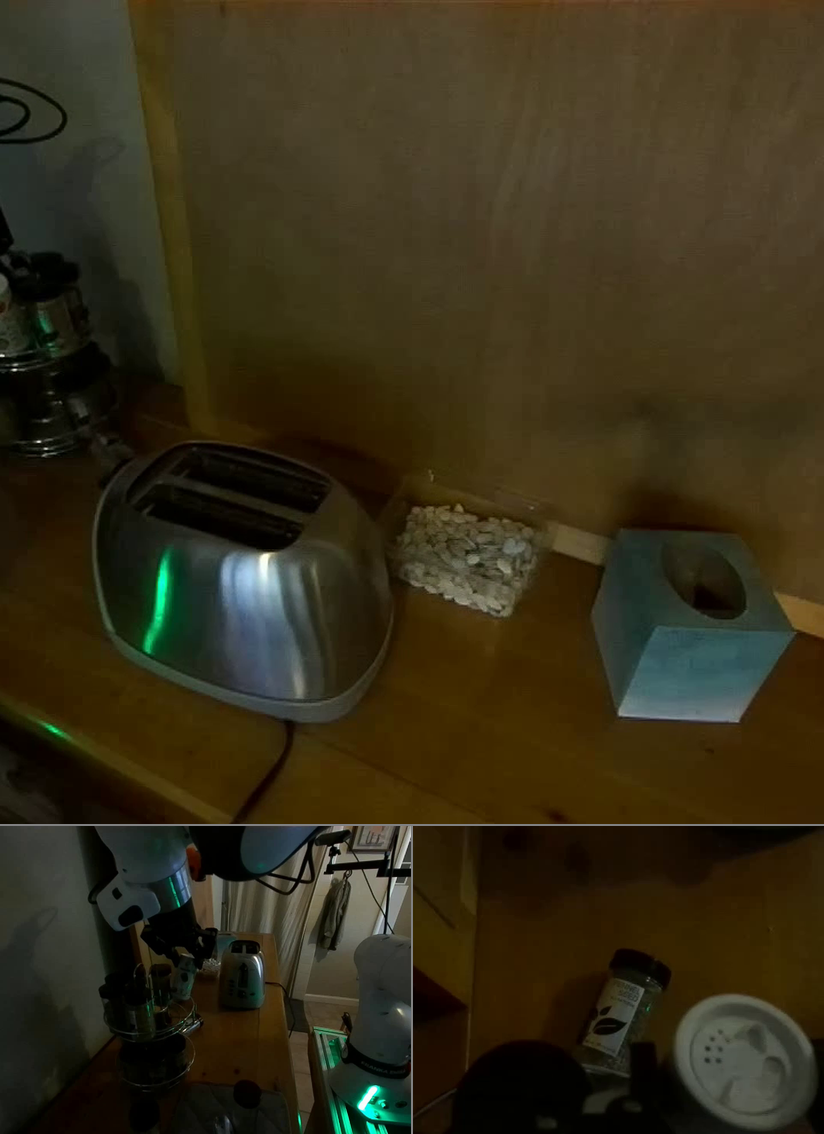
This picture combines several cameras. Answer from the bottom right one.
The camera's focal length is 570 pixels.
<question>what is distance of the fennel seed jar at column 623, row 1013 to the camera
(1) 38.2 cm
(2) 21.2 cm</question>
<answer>1</answer>
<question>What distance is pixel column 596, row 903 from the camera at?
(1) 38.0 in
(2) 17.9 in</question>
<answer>2</answer>
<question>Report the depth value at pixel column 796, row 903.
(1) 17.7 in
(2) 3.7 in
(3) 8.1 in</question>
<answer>1</answer>
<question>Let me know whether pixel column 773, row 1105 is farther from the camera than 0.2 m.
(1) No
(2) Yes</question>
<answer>1</answer>
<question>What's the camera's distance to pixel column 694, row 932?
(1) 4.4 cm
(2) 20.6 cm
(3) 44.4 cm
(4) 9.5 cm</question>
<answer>3</answer>
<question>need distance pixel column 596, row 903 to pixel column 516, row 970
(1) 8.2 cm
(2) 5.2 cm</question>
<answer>1</answer>
